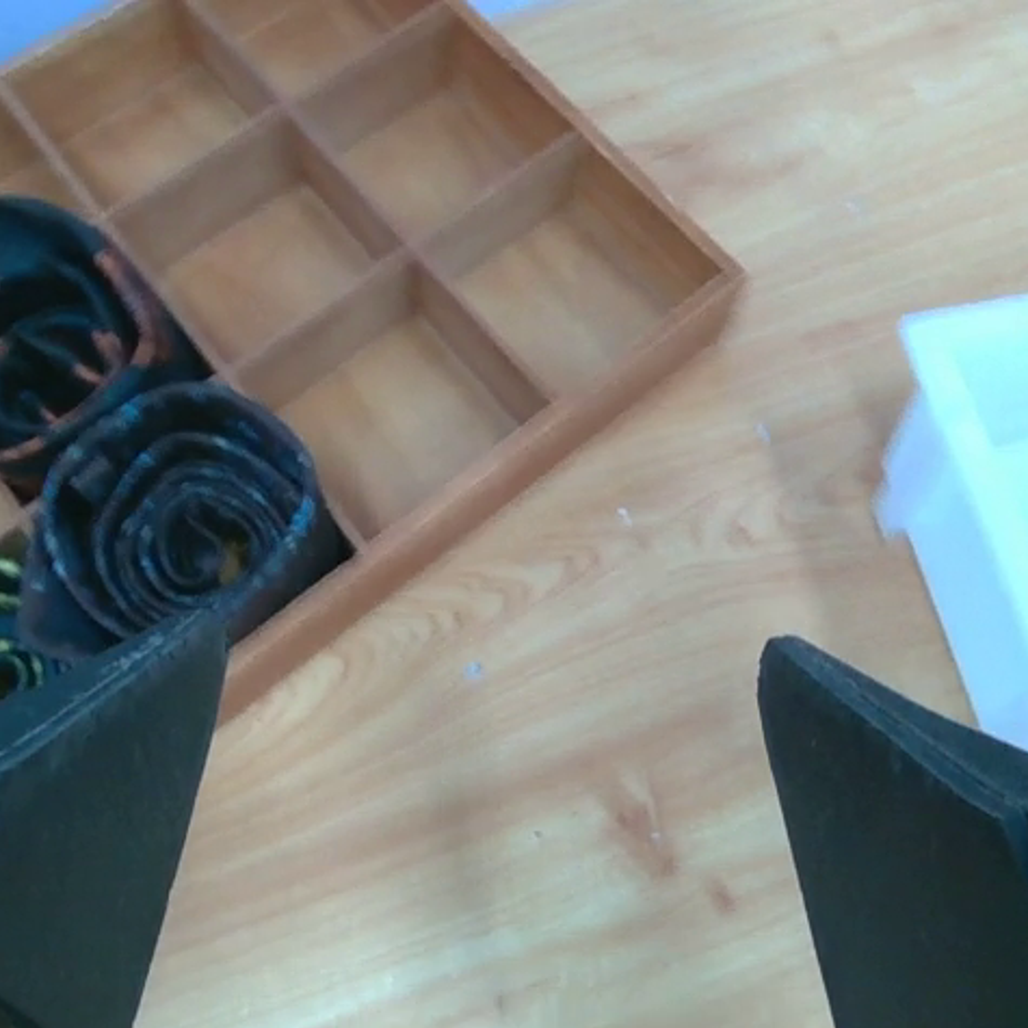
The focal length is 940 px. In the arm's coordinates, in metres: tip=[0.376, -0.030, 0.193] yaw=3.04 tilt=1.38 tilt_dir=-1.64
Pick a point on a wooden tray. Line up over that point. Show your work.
Wooden tray: at (427, 271)
Going straight down, the gripper lands at: (572, 849)
Gap right in the image ≈ -0.045 m
Gap up in the image ≈ 0.194 m
Image right, in the arm's axes = (cos(yaw), sin(yaw)) = (cos(3.04), sin(3.04)) = (-0.995, 0.101)
Image up, in the arm's axes = (-sin(yaw), cos(yaw)) = (-0.101, -0.995)
Move = gap right × image right + gap up × image up = -0.045 × (-0.995, 0.101) + 0.194 × (-0.101, -0.995) = (0.025, -0.198) m
New position = tip + move = (0.376, -0.030) + (0.025, -0.198) = (0.401, -0.228) m
Length of the move = √(0.025² + (-0.198)²) = 0.200 m
Lined up already (within 0.02 m)? 0.200 ≥ 0.02, so no
